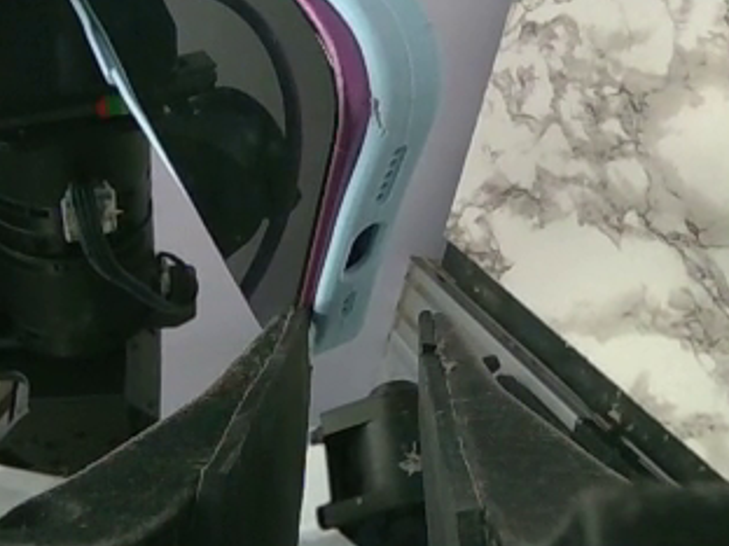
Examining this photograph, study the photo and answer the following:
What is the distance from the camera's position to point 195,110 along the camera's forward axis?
18.0cm

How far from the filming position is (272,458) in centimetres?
11.9

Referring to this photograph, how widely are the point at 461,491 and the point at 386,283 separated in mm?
730

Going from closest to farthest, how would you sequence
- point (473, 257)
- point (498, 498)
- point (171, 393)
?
point (498, 498)
point (473, 257)
point (171, 393)

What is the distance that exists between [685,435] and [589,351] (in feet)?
0.311

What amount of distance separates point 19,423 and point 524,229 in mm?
379

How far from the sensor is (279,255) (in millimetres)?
160

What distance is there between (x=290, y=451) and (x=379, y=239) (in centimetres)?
3.4

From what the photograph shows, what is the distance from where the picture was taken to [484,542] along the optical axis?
6.1cm

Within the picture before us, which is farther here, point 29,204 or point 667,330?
point 667,330

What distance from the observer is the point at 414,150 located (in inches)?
4.97

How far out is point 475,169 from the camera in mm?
714

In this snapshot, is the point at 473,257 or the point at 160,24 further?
the point at 473,257

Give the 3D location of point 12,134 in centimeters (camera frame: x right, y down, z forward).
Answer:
(-9.2, -3.7, 24.0)

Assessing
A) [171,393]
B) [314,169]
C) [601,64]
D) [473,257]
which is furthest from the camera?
[171,393]

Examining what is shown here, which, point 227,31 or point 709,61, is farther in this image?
point 709,61

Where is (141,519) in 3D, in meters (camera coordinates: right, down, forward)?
(-0.017, 0.019, 0.072)

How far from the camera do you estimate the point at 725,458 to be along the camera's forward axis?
0.437 metres

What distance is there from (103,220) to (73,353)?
0.064 meters

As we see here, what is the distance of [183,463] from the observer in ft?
0.291

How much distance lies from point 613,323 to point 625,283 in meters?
0.025

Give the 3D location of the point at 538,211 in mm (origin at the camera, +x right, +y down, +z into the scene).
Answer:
(119, -42, 621)

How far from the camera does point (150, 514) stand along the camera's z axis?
7.4 centimetres
